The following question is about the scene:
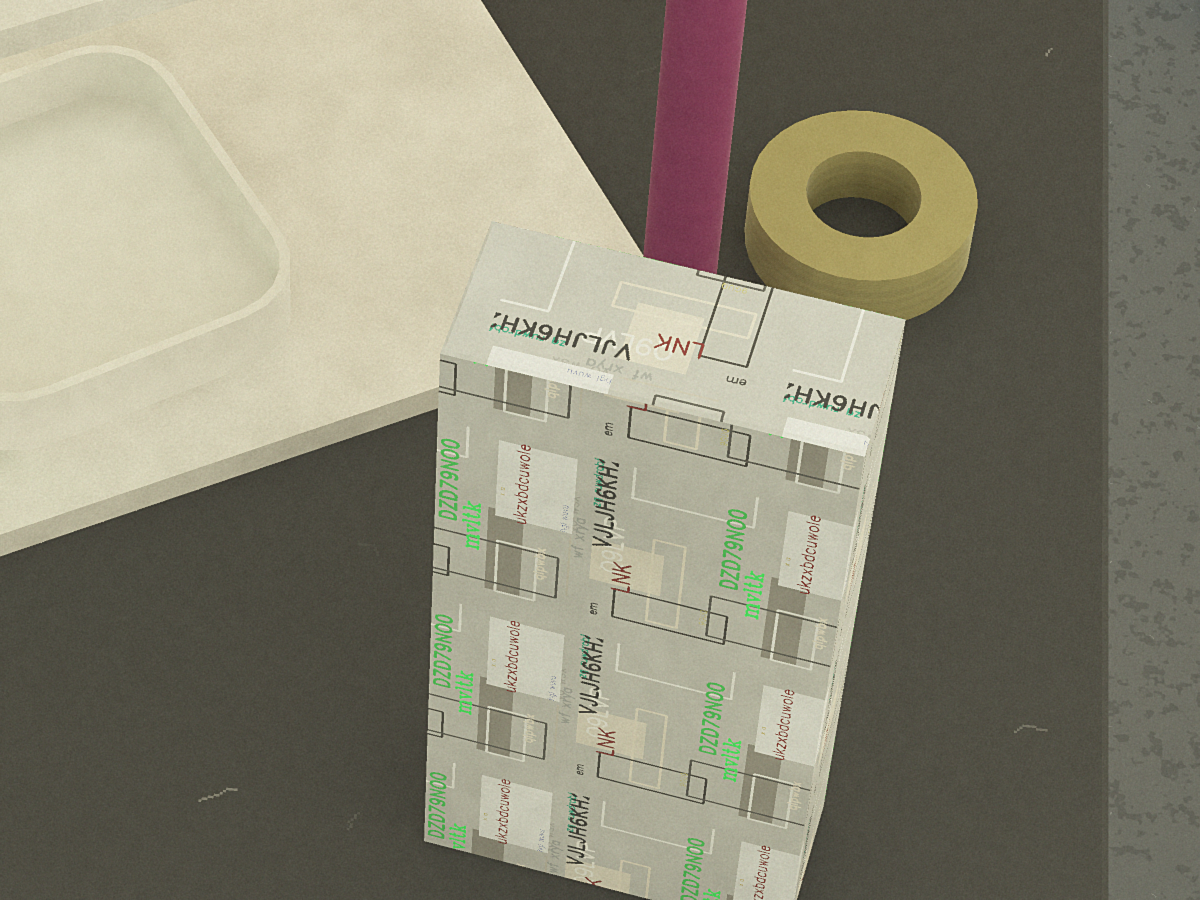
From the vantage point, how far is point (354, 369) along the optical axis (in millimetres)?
1102

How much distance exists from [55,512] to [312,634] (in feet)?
0.24

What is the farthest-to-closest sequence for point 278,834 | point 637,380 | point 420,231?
point 420,231 → point 278,834 → point 637,380

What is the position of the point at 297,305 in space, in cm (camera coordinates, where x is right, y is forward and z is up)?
(-8.2, 111.5, 3.9)

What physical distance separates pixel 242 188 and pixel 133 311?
0.146 feet

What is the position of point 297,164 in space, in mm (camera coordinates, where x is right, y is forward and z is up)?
(-84, 1147, 79)

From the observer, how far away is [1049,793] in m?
1.04

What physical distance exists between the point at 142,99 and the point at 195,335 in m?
0.10

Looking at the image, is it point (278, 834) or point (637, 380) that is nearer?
point (637, 380)

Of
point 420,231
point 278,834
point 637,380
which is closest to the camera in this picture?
point 637,380

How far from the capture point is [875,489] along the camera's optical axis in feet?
3.04

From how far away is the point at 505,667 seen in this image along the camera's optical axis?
0.95m

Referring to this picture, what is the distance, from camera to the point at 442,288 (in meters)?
1.12

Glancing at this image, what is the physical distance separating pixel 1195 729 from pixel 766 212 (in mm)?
1069

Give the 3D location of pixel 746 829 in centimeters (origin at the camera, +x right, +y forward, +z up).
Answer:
(3.5, 97.8, -9.0)

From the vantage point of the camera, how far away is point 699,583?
2.983ft

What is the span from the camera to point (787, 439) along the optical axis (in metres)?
0.86

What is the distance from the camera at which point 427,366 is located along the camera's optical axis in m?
1.10

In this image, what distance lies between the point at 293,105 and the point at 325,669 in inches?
7.44

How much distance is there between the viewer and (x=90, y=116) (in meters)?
1.15

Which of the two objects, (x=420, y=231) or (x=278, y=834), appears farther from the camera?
(x=420, y=231)

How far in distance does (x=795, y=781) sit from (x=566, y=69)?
30.1 cm

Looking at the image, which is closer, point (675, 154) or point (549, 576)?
point (549, 576)
